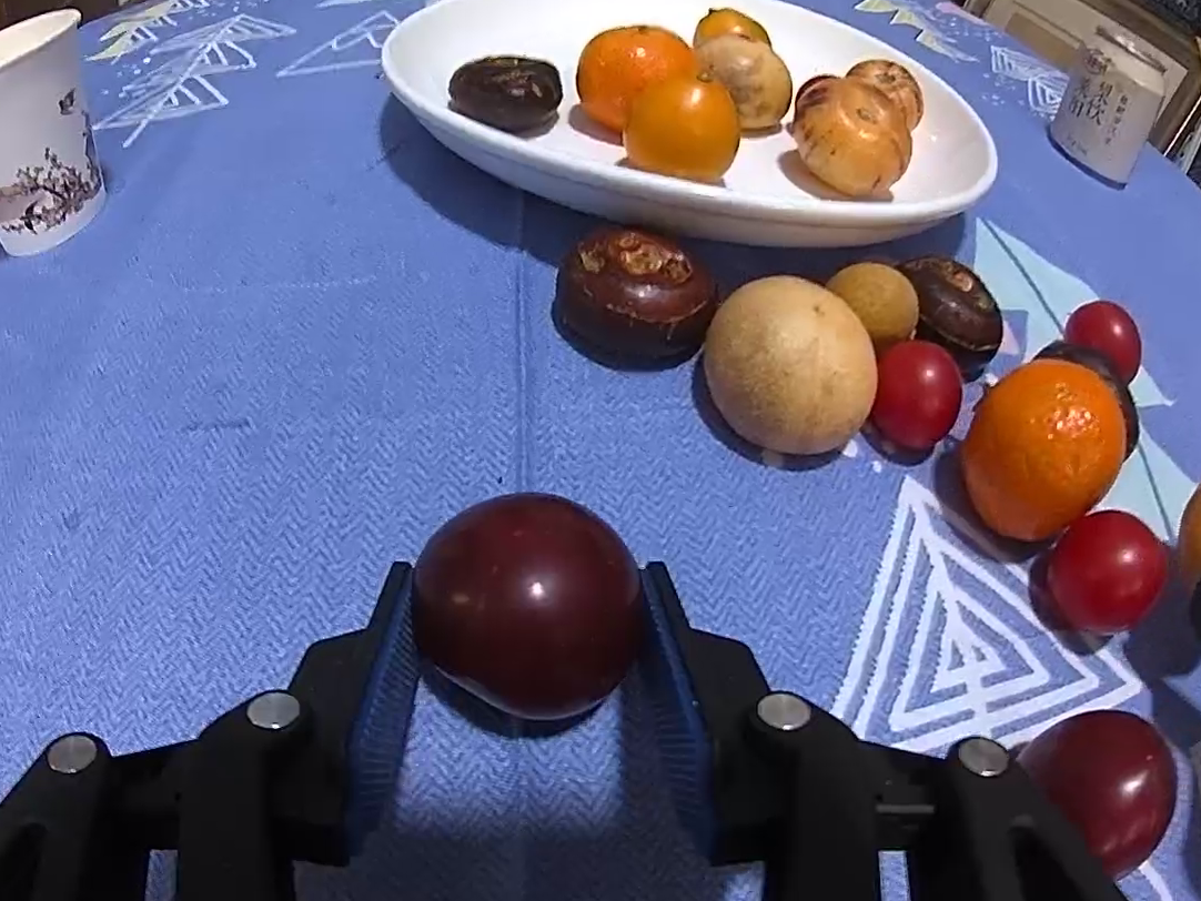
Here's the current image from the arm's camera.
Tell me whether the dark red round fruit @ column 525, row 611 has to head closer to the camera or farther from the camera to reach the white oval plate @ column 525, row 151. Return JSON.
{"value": "farther"}
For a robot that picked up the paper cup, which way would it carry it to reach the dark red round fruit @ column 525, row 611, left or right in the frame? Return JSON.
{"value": "right"}
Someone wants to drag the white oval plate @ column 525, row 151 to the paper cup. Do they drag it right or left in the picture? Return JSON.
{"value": "left"}
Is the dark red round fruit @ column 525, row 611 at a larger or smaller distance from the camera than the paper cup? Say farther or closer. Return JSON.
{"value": "closer"}
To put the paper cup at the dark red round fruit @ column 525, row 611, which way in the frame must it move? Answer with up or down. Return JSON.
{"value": "down"}
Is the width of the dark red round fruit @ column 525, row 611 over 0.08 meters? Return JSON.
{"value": false}
